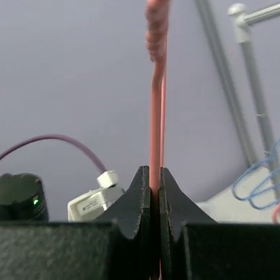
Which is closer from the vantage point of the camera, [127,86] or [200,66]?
[127,86]

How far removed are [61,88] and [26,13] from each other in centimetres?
19.6

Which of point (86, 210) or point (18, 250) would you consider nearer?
point (18, 250)

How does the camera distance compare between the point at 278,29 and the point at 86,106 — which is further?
the point at 86,106

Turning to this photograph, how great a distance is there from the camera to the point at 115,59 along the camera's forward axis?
31.13 inches

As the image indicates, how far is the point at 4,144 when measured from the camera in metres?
0.732

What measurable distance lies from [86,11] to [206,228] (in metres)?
0.806

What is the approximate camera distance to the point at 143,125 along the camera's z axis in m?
0.852

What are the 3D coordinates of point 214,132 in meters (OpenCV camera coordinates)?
(0.258, -0.027, 0.948)

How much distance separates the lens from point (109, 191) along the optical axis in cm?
30.9

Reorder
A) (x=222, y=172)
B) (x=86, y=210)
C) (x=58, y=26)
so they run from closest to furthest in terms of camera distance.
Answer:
(x=86, y=210) < (x=58, y=26) < (x=222, y=172)

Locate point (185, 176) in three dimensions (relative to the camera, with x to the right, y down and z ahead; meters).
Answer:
(0.152, 0.122, 0.936)

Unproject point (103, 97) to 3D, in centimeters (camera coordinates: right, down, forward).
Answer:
(-10.2, -12.1, 79.7)

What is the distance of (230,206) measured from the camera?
85.4cm

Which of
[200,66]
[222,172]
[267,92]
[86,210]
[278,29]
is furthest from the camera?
[222,172]

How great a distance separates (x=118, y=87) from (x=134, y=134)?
0.145 m

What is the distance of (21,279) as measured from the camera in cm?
3.1

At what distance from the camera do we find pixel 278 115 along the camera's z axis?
2.614 ft

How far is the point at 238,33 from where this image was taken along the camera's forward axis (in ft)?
1.533

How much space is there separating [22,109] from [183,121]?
0.471 metres

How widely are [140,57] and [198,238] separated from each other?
82.1 cm

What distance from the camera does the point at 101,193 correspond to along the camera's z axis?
0.299 metres

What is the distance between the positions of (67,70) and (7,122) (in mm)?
202
